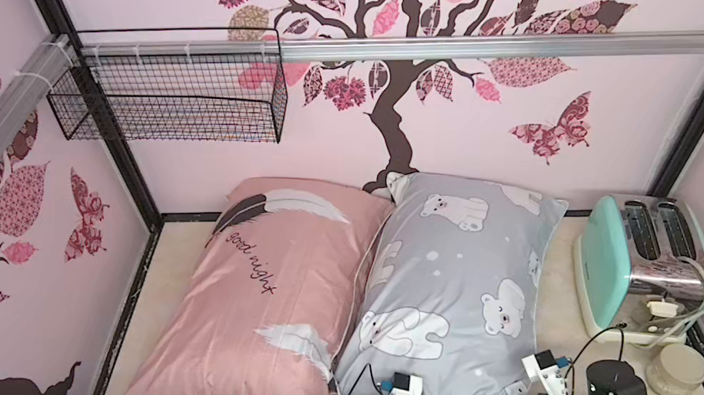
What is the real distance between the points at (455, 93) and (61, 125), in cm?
72.0
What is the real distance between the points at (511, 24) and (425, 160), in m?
0.35
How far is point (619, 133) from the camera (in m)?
1.15
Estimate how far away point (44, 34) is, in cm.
88.5
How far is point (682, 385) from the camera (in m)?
0.91
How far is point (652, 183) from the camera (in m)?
1.22
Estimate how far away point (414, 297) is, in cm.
89.2
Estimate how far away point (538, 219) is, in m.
1.08
